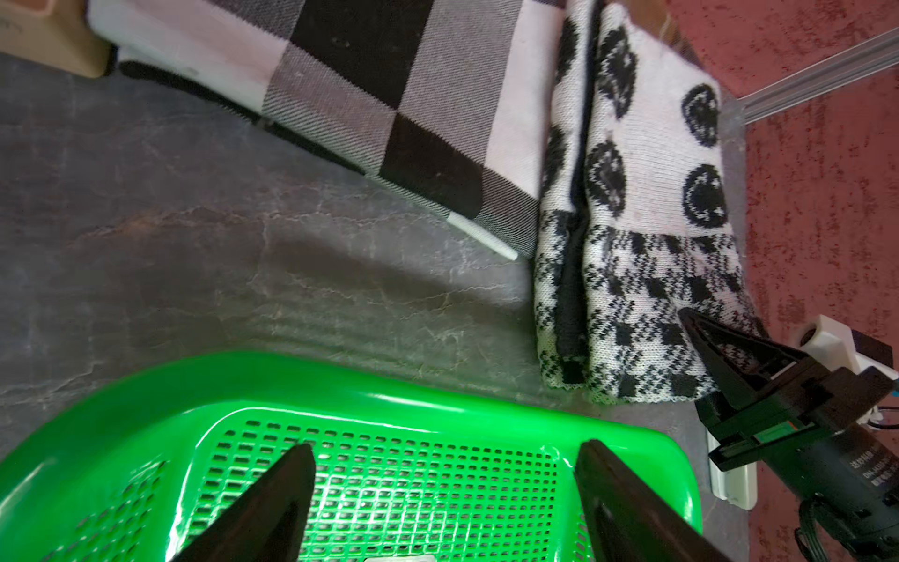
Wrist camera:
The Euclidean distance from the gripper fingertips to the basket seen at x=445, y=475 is 17.3 cm.
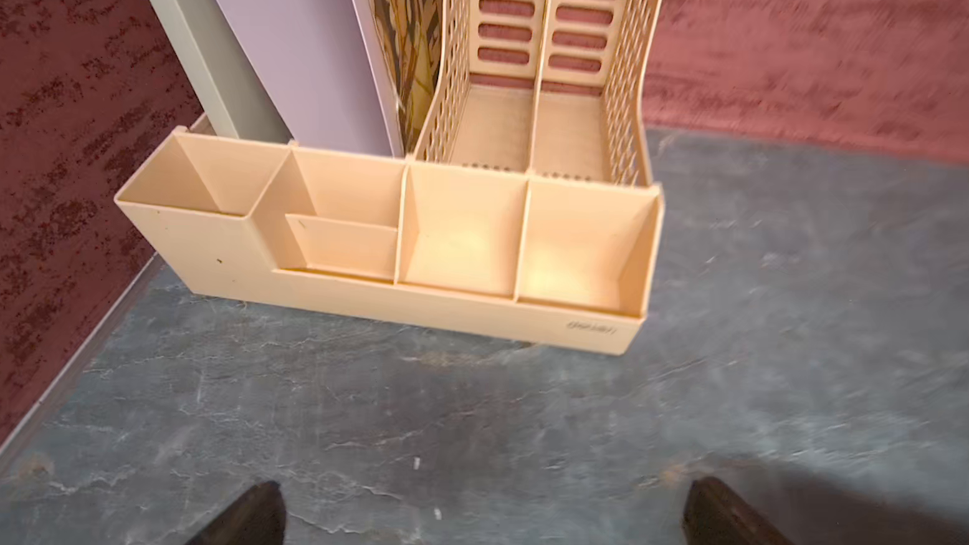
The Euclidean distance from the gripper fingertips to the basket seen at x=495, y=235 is 22.2 cm.
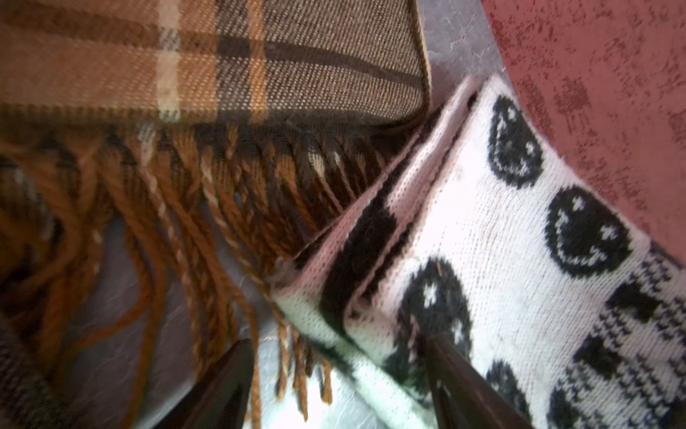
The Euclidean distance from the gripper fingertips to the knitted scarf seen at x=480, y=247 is 10.1 cm.
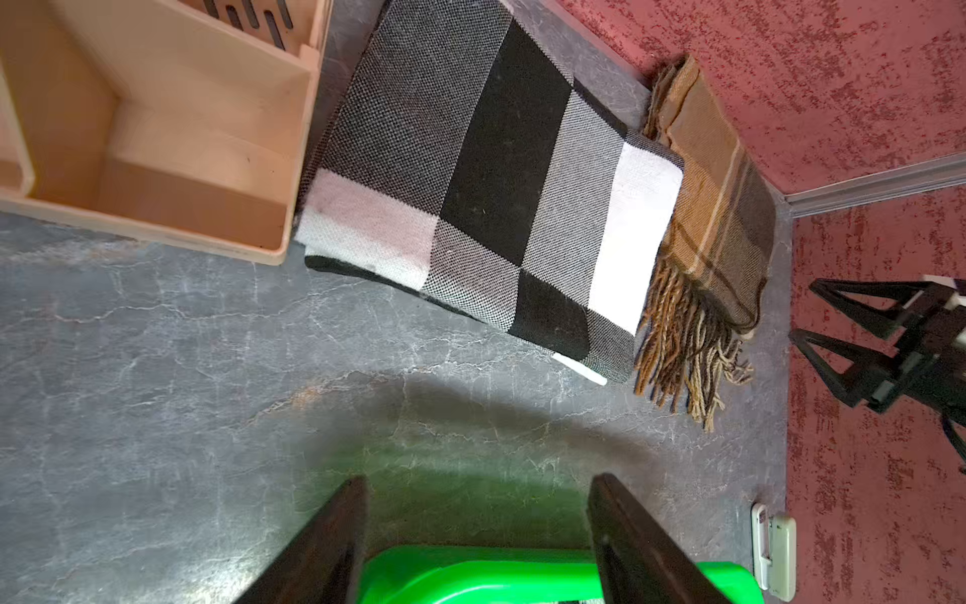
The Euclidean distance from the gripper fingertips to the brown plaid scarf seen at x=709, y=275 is 41.0 cm.
